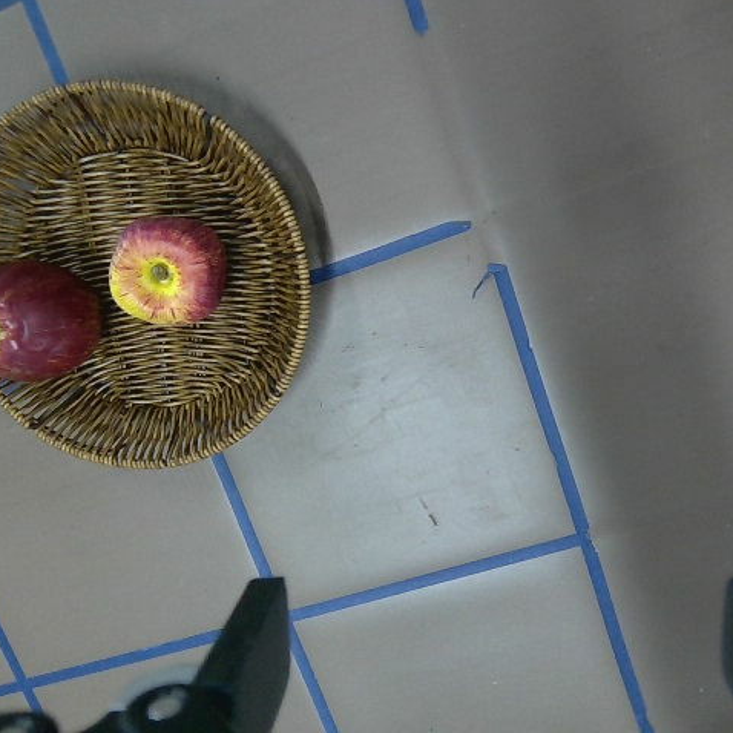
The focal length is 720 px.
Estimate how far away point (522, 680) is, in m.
0.555
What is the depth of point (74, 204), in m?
0.491
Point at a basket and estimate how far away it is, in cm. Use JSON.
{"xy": [92, 157], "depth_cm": 48.2}
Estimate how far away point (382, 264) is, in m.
0.485
